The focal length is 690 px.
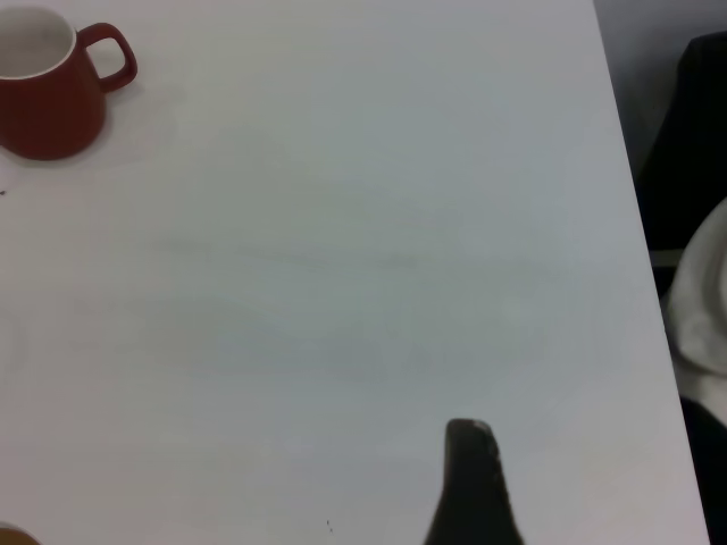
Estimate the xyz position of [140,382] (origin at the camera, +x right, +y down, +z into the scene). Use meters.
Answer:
(-0.149, 0.071, 0.477)

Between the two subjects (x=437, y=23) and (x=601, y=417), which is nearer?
(x=601, y=417)

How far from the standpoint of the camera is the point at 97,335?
0.492 m

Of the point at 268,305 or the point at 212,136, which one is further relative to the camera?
the point at 212,136

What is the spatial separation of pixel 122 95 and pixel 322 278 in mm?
248

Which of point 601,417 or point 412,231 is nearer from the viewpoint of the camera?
point 601,417

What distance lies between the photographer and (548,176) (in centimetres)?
59.9

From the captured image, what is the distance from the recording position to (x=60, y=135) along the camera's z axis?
0.536 m

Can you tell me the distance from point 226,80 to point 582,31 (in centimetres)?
35.6

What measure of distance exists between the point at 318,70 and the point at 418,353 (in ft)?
0.956

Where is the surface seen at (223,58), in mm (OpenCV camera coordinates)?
(-123, -202, 636)

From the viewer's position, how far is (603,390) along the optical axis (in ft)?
1.650

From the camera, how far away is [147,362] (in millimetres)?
485

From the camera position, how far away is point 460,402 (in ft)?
1.605

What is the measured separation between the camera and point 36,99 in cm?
49.6

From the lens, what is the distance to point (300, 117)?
1.998 feet

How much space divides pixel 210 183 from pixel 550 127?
306 millimetres

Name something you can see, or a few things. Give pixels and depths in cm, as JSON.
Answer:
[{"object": "red cup", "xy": [46, 97], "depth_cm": 49.9}]
